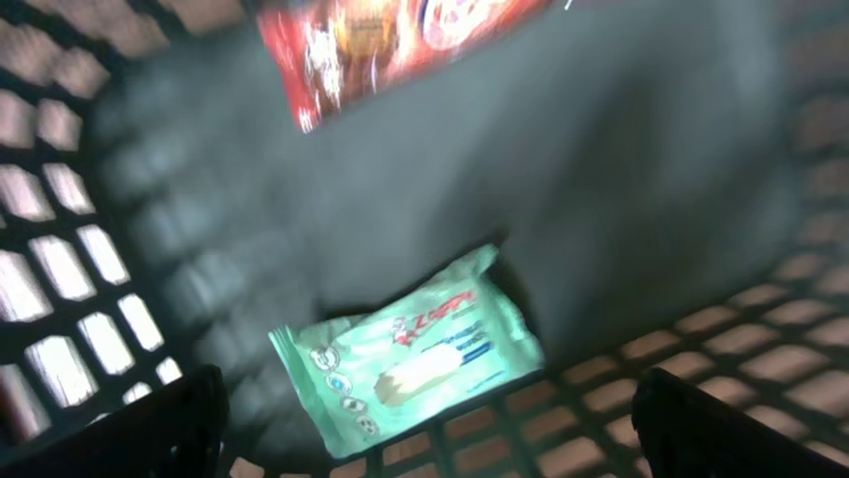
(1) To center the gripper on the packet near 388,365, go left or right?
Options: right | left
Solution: left
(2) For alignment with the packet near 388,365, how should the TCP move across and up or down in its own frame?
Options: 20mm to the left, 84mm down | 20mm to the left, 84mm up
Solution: 20mm to the left, 84mm down
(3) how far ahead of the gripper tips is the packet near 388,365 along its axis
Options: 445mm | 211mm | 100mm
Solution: 100mm
